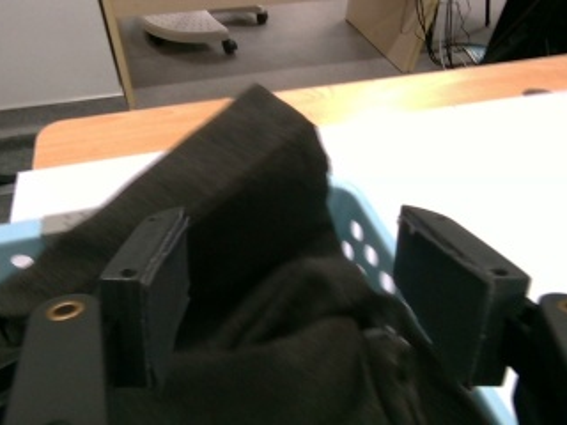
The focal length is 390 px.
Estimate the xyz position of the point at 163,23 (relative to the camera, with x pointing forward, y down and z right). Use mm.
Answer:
(1616, -815, -517)

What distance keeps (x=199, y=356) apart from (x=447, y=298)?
9.5 cm

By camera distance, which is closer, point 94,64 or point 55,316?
point 55,316

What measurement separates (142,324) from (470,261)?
0.06m

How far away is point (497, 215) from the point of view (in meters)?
0.31

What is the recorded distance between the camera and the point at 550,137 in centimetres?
38.1

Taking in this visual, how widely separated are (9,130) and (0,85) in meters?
0.15

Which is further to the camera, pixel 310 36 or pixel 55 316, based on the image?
pixel 310 36

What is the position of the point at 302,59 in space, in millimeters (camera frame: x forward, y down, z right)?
(1702, -675, 78)

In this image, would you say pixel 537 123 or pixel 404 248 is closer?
pixel 404 248

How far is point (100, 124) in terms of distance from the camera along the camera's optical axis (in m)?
0.37

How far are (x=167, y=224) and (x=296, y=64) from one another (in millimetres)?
1704

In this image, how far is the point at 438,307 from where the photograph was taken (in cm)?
8.6

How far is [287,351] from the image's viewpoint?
142 millimetres

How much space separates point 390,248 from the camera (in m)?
0.17

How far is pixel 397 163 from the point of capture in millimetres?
337

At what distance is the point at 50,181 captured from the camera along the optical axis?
285 millimetres

